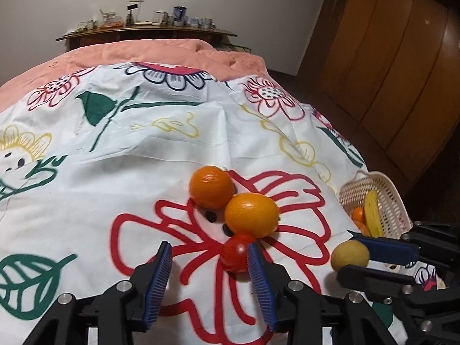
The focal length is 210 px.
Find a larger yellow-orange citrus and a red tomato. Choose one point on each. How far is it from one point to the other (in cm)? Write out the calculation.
Larger yellow-orange citrus: at (252, 213), depth ≈ 15.6 cm
Red tomato: at (233, 256), depth ≈ 14.0 cm
Gap in the image plane ≈ 3.3 cm
Depth gap = 15.6 - 14.0 = 1.6 cm
Straight-line distance = sqrt(gap in the image plane^2 + depth gap^2) = sqrt(3.3^2 + 1.6^2) = 3.7 cm
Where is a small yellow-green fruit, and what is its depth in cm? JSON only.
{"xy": [351, 251], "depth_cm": 10.5}
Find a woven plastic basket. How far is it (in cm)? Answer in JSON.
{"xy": [353, 200], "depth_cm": 31.8}
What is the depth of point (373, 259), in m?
0.110
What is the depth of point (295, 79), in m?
2.908
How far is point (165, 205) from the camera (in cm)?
17.1
